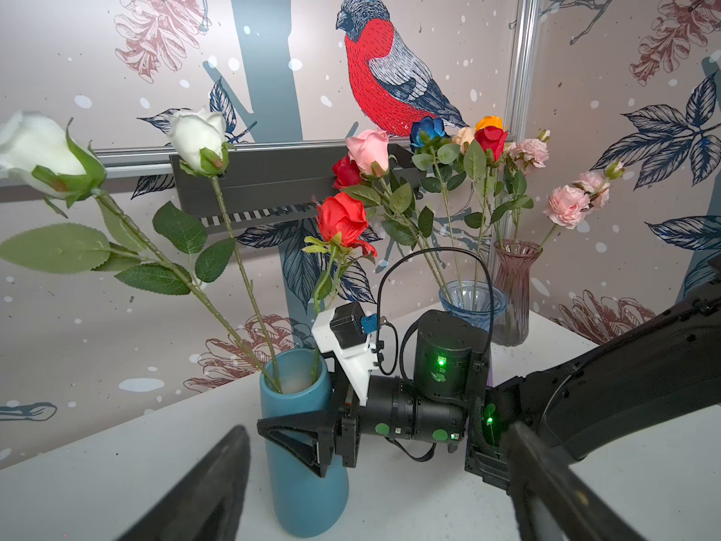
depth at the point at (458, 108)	28.8 in
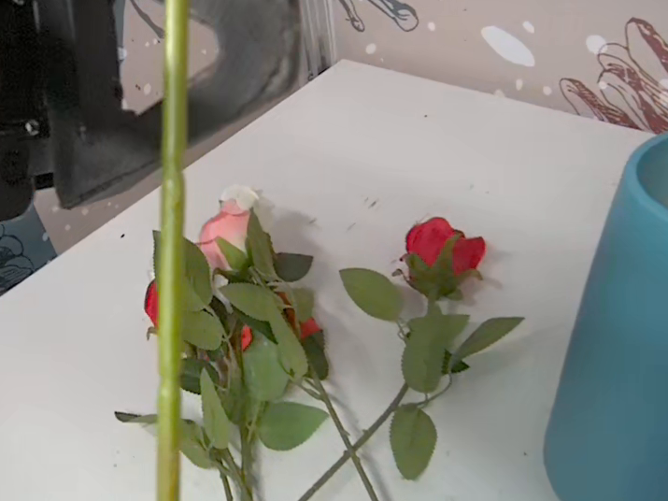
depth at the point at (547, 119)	29.0 in
